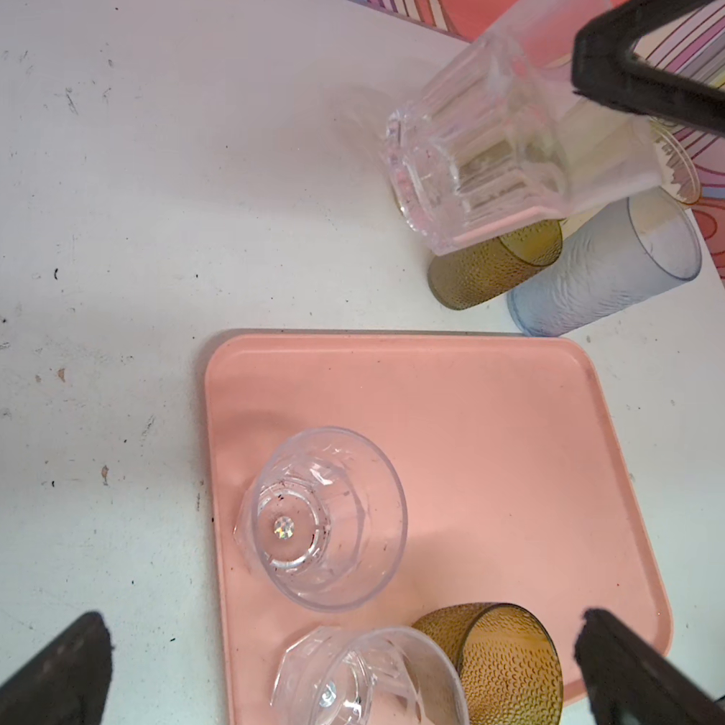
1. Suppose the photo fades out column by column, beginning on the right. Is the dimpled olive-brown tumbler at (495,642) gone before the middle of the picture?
Yes.
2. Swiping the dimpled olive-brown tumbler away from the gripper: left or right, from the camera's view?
Right.
